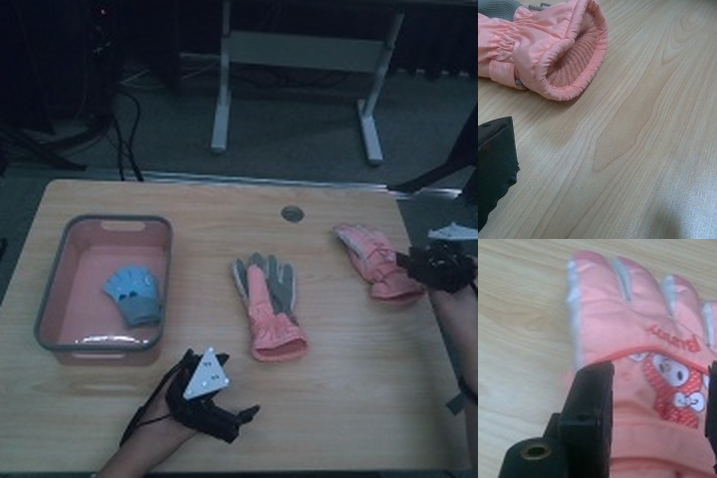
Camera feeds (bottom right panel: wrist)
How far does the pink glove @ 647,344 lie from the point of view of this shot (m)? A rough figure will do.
0.18m
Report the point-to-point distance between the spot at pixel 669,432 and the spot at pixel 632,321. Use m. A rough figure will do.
0.06m
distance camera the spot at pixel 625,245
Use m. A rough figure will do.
0.31m
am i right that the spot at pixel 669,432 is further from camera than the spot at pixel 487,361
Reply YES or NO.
NO
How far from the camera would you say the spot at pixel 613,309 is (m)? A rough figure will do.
0.19m
